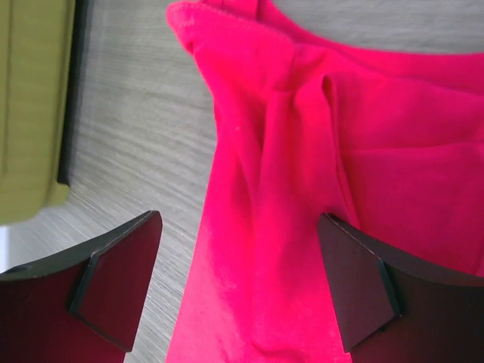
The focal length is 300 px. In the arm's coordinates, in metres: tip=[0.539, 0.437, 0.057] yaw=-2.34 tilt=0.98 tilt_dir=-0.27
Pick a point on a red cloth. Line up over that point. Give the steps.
Red cloth: pixel (365, 136)
Spot straight below the gripper: (252, 213)
Gap right in the picture ≈ 0.055 m
Gap up in the picture ≈ 0.039 m
Picture right, in the arm's axes = (cos(yaw), sin(yaw)) = (cos(-2.34), sin(-2.34)) = (-0.696, -0.718)
Picture up, in the arm's axes = (-sin(yaw), cos(yaw)) = (0.718, -0.696)
Move = gap right × picture right + gap up × picture up = 0.055 × (-0.696, -0.718) + 0.039 × (0.718, -0.696) = (-0.010, -0.067) m
Target = tip + move = (0.539, 0.437) + (-0.010, -0.067) = (0.529, 0.370) m
Length of the move = √((-0.010)² + (-0.067)²) = 0.068 m
Lined up already (within 0.02 m)? 0.068 ≥ 0.02, so no
